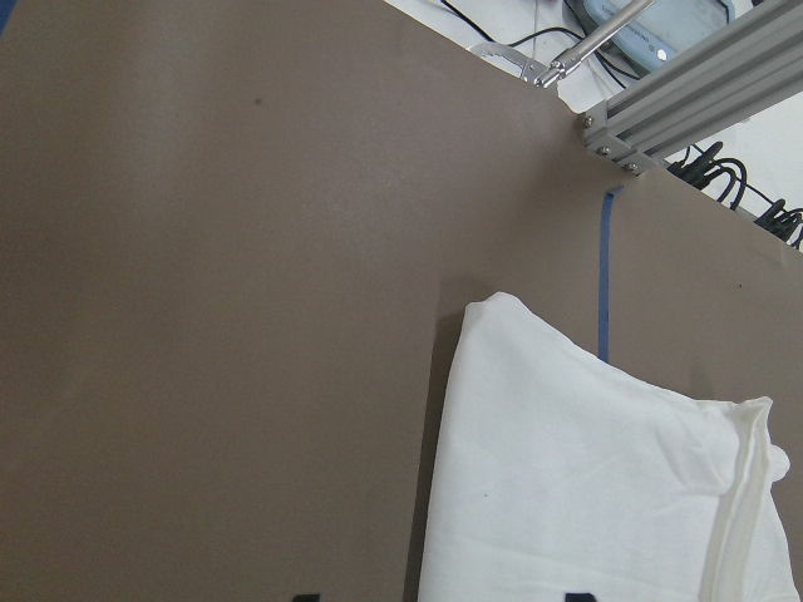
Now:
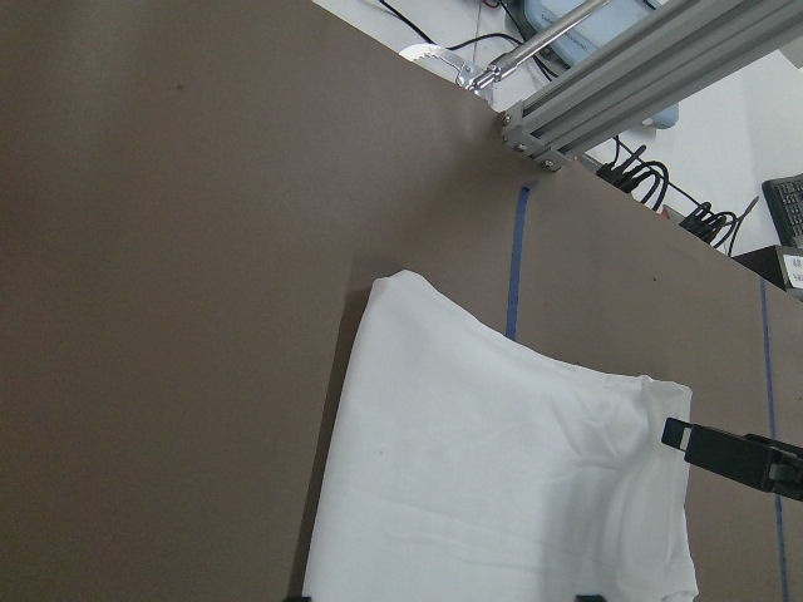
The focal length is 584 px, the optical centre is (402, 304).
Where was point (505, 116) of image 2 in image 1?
[586, 117]
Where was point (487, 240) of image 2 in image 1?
[574, 252]
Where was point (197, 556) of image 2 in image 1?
out of view
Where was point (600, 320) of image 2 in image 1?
[691, 333]
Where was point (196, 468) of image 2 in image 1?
[297, 524]
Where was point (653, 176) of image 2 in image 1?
[726, 173]
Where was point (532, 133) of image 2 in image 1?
[618, 135]
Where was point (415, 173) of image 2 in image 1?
[499, 184]
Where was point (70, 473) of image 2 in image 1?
[168, 538]
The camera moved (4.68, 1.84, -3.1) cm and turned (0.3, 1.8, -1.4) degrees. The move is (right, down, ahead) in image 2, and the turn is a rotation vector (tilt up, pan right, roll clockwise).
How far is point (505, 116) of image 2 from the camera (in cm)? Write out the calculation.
In image 1: (586, 117)
Lens distortion: small
Without the rotation = (586, 117) rotated by (-0.3, -1.8, 1.4) degrees = (570, 126)
Disparity in x = 570 - 505 = 65 px
Pixels from centre = 570 - 402 = 168 px
Depth = (focal length · move right - pixels from centre · move ahead) / disparity = (584 · 4.68 - 168 · (-3.1)) / 65 = (2733.12 - (-520.8)) / 65 = 3253.92 / 65 = 50.1 cm
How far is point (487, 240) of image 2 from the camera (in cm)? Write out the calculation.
In image 1: (574, 252)
Lens distortion: small
Without the rotation = (574, 252) rotated by (-0.3, -1.8, 1.4) degrees = (555, 259)
Disparity in x = 555 - 487 = 68 px
Pixels from centre = 555 - 402 = 153 px
Depth = (focal length · move right - pixels from centre · move ahead) / disparity = (584 · 4.68 - 153 · (-3.1)) / 68 = (2733.12 - (-474.3)) / 68 = 3207.42 / 68 = 47.2 cm
